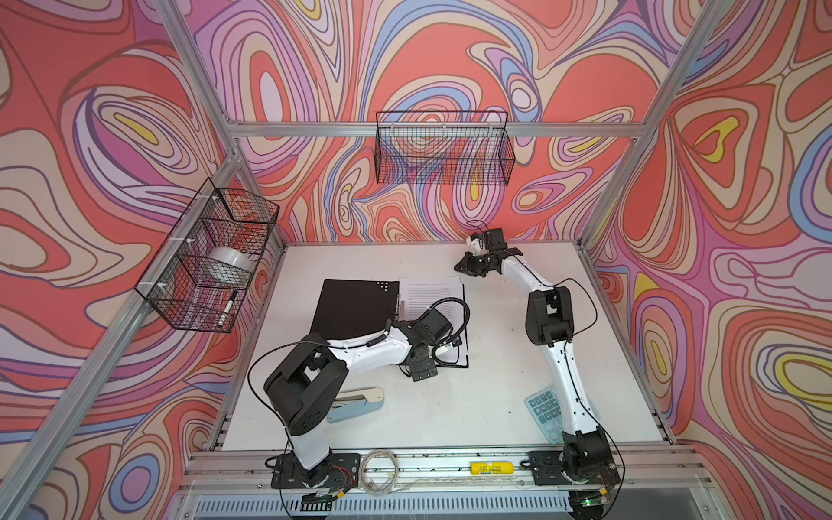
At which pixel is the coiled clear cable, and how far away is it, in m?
(363, 479), 0.732 m
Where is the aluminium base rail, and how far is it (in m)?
(652, 468), 0.767 m
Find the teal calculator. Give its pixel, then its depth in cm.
(544, 405), 83.4 cm
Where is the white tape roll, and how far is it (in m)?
(231, 255), 0.754 m
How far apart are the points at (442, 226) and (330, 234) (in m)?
0.437
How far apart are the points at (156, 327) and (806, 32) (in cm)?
136.0
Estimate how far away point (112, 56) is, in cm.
58.1
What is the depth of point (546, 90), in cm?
87.7
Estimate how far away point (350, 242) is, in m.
1.262
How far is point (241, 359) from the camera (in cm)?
97.5
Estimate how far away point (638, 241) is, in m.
0.966
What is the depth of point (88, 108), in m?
0.537
